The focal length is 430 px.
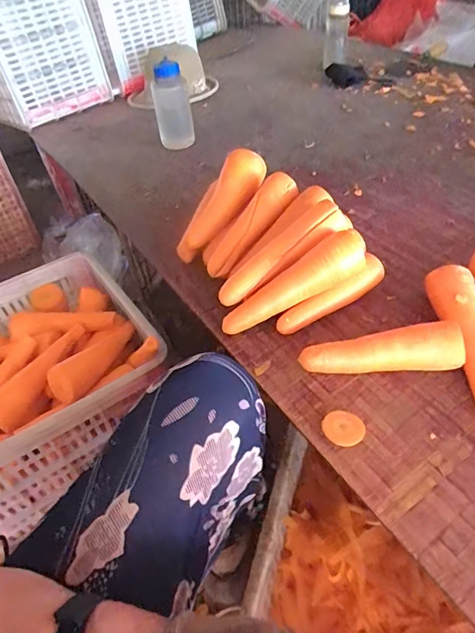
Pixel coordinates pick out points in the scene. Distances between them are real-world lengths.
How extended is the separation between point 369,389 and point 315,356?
7.4cm

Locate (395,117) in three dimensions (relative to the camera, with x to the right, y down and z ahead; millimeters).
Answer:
(377, -474, 1017)

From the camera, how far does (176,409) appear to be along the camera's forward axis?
1.236 ft

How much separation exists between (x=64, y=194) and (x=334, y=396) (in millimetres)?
1139

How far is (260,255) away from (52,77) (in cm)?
99.7

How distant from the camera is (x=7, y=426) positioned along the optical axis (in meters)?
0.647

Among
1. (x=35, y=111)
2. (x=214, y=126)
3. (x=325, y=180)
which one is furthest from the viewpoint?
(x=35, y=111)

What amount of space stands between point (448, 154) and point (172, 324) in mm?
706

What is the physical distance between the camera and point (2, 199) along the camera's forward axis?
1.205m

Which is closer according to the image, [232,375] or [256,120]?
[232,375]

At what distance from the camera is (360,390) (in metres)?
0.500

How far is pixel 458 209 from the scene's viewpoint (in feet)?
2.424

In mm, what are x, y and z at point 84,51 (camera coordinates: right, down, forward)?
(-422, -732, 1179)

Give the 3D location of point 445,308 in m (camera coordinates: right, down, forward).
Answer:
(0.257, -0.010, 0.527)

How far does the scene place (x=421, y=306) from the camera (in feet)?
1.940

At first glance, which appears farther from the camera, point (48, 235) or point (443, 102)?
point (48, 235)

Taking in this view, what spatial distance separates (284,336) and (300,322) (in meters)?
0.029

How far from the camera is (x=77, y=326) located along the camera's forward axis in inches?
29.36

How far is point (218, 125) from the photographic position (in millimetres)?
1033

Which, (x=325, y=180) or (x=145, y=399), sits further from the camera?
(x=325, y=180)

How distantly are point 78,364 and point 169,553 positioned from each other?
36.7cm

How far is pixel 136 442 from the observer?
0.371 meters

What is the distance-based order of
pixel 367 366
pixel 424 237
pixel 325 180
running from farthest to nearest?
pixel 325 180
pixel 424 237
pixel 367 366
